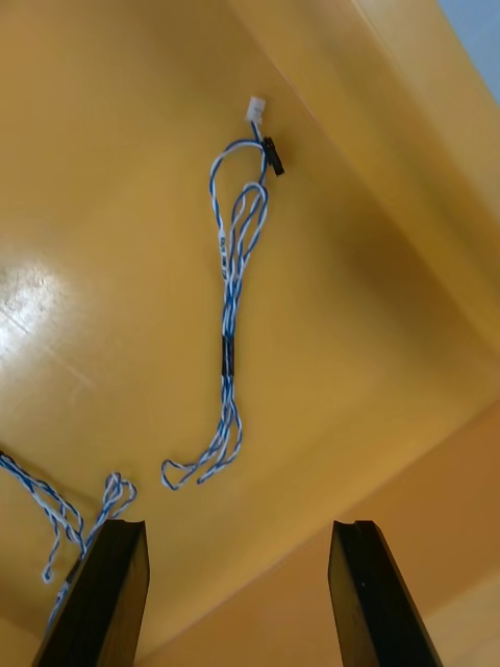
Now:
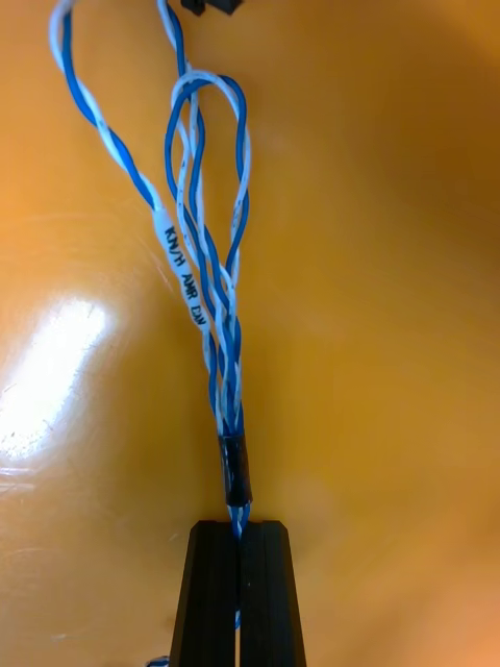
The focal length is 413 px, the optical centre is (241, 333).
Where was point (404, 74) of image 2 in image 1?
[350, 197]
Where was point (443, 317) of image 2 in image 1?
[344, 304]
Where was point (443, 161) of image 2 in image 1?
[358, 236]
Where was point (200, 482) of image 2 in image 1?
[211, 358]
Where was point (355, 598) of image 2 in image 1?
[270, 447]
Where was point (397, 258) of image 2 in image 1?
[330, 272]
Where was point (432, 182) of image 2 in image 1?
[352, 244]
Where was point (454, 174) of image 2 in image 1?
[361, 243]
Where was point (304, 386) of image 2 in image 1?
[275, 320]
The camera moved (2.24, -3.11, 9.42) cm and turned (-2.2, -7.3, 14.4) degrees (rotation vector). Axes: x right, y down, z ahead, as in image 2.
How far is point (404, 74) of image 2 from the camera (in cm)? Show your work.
Same point in image 1: (350, 197)
Lens distortion: small
Corrected for the turn = (350, 197) rotated by (2.2, 7.3, -14.4) degrees = (368, 143)
Shift in y = 143 − 74 = 69 px
Pixels from centre = 143 − 333 = -190 px
Depth = (focal length × move down − pixels from centre × move ahead) ÷ shift = (413 × (-3.11) − (-190) × 9.42) ÷ 69 = (-1284.43 − (-1789.8)) ÷ 69 = 505.37 ÷ 69 = 7.3 cm
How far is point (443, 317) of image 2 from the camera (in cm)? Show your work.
Same point in image 1: (344, 304)
Lens distortion: small
Corrected for the turn = (344, 304) rotated by (2.2, 7.3, -14.4) degrees = (389, 254)
Shift in y = 254 − 317 = -63 px
Pixels from centre = 254 − 333 = -79 px
Depth = (focal length × move down − pixels from centre × move ahead) ÷ shift = (413 × (-3.11) − (-79) × 9.42) ÷ (-63) = (-1284.43 − (-744.18)) ÷ (-63) = -540.25 ÷ (-63) = 8.6 cm
